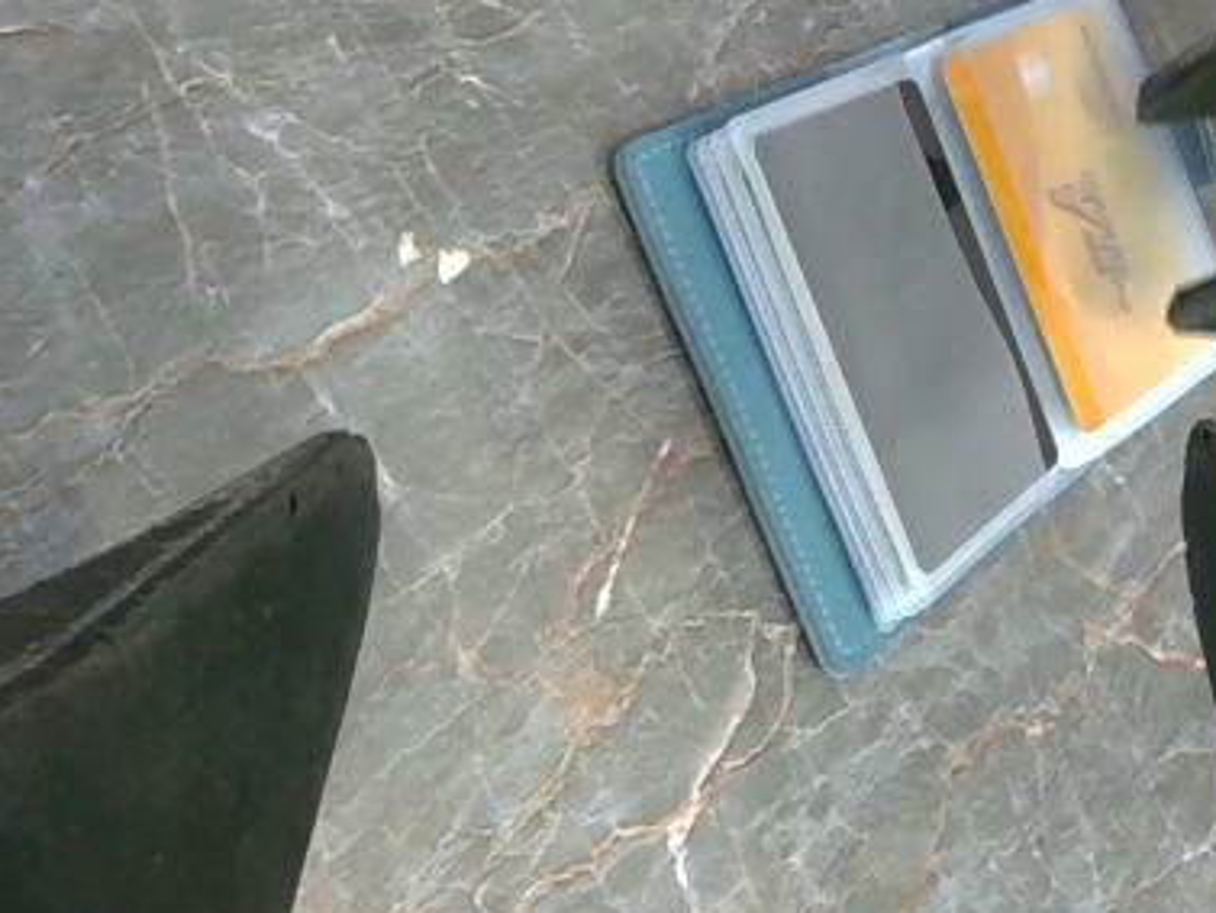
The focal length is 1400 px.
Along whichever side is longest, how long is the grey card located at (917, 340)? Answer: 0.084m
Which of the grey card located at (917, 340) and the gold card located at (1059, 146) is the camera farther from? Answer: The gold card
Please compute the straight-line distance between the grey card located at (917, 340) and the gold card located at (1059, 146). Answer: 0.067m
